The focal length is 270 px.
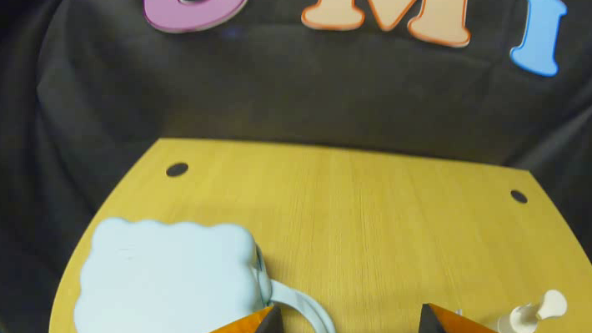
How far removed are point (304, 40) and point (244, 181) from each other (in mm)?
365

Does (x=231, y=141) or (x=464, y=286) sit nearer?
(x=464, y=286)

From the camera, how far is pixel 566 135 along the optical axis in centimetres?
51.7

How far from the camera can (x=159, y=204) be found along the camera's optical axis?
0.514 m

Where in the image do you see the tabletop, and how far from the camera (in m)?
(363, 229), 0.452 m

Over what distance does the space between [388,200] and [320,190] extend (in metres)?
0.144

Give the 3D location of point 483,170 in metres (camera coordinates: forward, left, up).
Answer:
(0.625, -0.527, 0.002)

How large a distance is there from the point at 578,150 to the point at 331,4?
930 millimetres

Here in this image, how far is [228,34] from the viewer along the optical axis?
0.520 m

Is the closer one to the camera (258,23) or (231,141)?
(258,23)

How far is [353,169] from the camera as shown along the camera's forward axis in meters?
0.614

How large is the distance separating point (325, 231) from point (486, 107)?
0.532 metres

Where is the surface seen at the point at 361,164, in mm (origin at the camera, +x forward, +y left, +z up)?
(630, -157, 6)

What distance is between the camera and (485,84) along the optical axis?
50.2 centimetres

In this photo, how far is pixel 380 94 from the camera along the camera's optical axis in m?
0.578

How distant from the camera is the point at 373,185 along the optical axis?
0.559 metres

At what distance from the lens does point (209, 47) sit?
1.790 feet

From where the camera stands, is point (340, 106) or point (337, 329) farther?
point (340, 106)
